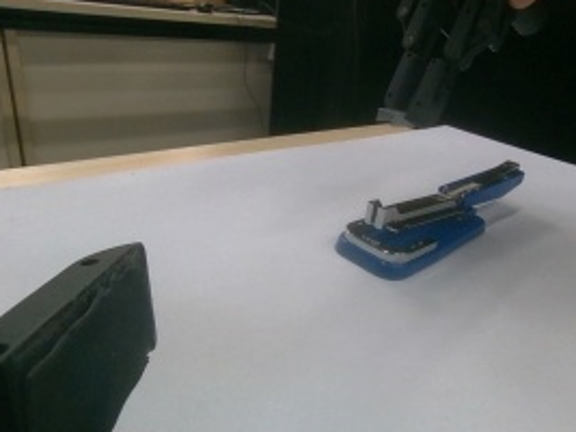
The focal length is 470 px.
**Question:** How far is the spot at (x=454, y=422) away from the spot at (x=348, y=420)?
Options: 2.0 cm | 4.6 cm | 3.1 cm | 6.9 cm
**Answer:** 4.6 cm

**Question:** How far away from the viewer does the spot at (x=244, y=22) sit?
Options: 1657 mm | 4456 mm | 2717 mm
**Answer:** 1657 mm

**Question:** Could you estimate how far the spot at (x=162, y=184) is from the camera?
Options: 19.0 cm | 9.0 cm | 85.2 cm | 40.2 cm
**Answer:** 40.2 cm

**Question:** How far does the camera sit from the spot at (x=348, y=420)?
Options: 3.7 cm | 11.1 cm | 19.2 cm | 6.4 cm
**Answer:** 19.2 cm

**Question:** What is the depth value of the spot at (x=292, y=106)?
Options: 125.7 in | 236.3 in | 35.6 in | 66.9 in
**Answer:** 66.9 in

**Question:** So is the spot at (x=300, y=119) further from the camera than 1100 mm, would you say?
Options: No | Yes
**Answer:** Yes

